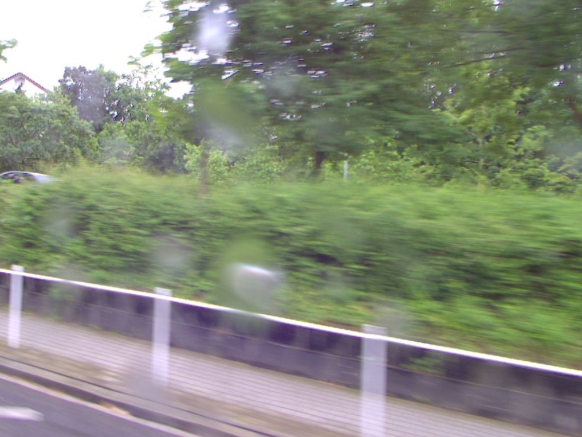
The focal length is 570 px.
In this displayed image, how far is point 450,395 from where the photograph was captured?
6439mm

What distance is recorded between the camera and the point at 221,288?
7.74 metres

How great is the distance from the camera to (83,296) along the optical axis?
26.5ft

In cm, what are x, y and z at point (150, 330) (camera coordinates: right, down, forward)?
(-195, 149, 758)

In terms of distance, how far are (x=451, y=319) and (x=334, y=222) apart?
184 cm

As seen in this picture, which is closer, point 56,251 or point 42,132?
point 56,251

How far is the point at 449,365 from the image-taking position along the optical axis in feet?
21.4

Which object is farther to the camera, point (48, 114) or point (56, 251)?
point (48, 114)

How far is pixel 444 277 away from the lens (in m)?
7.14

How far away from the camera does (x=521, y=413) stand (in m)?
6.30

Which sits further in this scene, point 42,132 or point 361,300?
point 42,132

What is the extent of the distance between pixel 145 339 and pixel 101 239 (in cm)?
181

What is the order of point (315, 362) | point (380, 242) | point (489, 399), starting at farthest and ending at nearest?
1. point (380, 242)
2. point (315, 362)
3. point (489, 399)

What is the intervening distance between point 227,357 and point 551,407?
3.57 metres

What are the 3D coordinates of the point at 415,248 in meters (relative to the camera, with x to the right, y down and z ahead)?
(1.48, 0.36, 7.23)

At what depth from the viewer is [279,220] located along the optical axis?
7918 mm

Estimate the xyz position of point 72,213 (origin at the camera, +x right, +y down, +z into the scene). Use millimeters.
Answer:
(-3712, -109, 9214)

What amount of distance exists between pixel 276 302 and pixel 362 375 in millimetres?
1414

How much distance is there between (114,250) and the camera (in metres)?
8.39

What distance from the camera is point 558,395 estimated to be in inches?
250

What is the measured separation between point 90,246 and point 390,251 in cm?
487

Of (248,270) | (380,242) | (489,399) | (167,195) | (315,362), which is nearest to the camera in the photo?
(489,399)

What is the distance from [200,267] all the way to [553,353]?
4433mm
